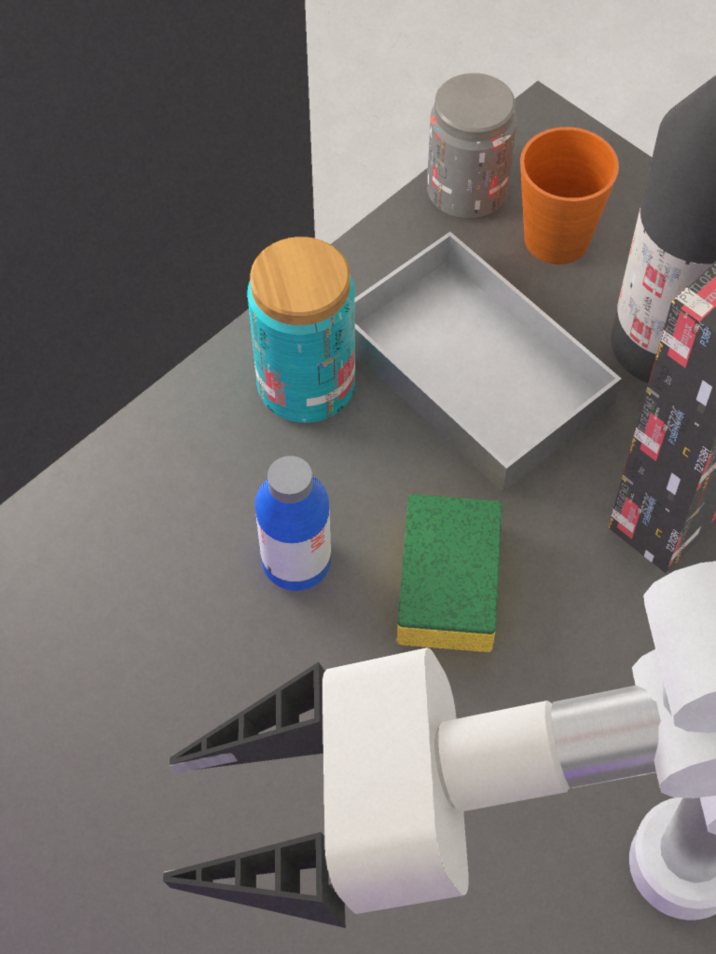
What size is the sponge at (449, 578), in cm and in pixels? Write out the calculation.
True span: about 11.1 cm
Edge pixels: (444, 647), (457, 498)
Span in the image = sqrt((457 - 444)^2 + (647 - 498)^2) = 150 px
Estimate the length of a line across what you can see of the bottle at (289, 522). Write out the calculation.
True span: about 5.0 cm
Edge pixels: (258, 526), (329, 519)
Span in the image = sqrt((329 - 258)^2 + (526 - 519)^2) = 71 px
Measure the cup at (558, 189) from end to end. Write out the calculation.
True span: about 10.9 cm
Edge pixels: (533, 254), (583, 129)
Span in the image = sqrt((583 - 533)^2 + (254 - 129)^2) = 135 px
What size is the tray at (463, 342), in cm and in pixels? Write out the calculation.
True span: about 19.8 cm
Edge pixels: (390, 274), (567, 440)
Span in the image = sqrt((567 - 390)^2 + (440 - 274)^2) = 243 px
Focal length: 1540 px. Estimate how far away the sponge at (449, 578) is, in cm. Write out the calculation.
Depth = focal length * true span / span in the image = 1540 * 11.1 / 150 = 114.0 cm
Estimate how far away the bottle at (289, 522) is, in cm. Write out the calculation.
Depth = focal length * true span / span in the image = 1540 * 5.0 / 71 = 108.5 cm
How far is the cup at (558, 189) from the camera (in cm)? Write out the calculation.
Depth = focal length * true span / span in the image = 1540 * 10.9 / 135 = 124.3 cm
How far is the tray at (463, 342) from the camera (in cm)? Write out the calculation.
Depth = focal length * true span / span in the image = 1540 * 19.8 / 243 = 125.5 cm
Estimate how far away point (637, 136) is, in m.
2.302
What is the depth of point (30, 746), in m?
1.072
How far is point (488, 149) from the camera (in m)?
1.236
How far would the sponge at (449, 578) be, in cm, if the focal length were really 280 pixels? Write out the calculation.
Depth = focal length * true span / span in the image = 280 * 11.1 / 150 = 20.7 cm
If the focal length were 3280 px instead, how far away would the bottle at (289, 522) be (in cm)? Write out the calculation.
Depth = focal length * true span / span in the image = 3280 * 5.0 / 71 = 231.0 cm
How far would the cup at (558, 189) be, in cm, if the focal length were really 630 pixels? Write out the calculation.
Depth = focal length * true span / span in the image = 630 * 10.9 / 135 = 50.9 cm
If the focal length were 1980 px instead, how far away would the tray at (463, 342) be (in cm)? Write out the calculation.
Depth = focal length * true span / span in the image = 1980 * 19.8 / 243 = 161.3 cm
